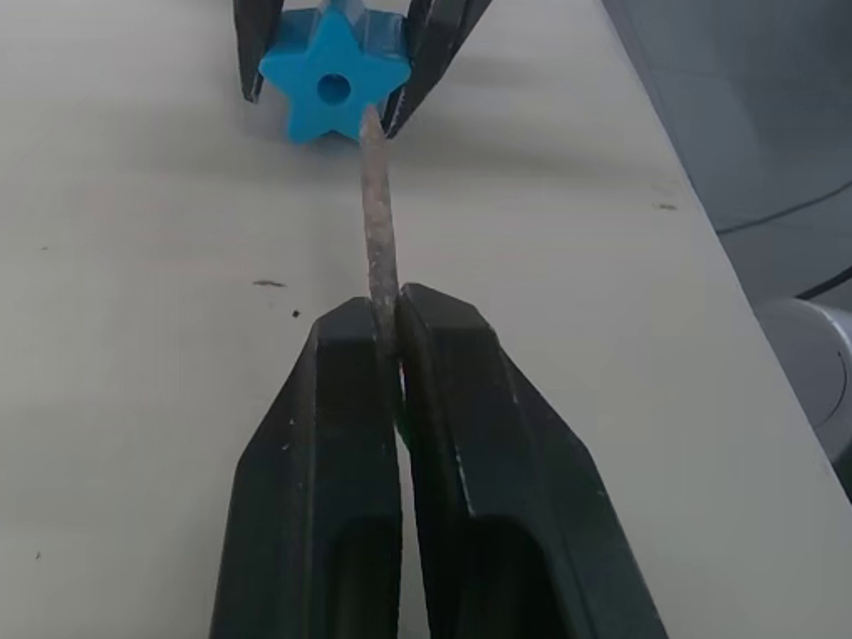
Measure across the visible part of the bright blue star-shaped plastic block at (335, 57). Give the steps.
Physical size ~ 3.2 cm
Edge pixels: (290, 112), (374, 10)
Size in the image = sqrt((374 - 290)**2 + (112 - 10)**2) = 132 px
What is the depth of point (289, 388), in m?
0.08
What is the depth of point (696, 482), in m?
0.12
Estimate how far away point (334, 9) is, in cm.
14.1
